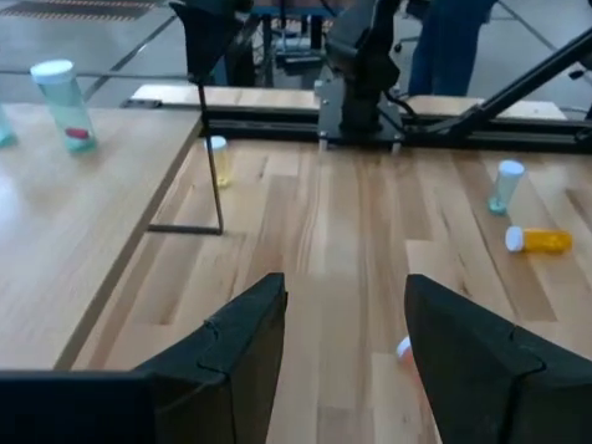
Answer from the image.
In this image, the white cap at [52, 72] sits on the gripper's left.
The gripper's remaining advance to be level with the white cap at [52, 72] is 7.3 in.
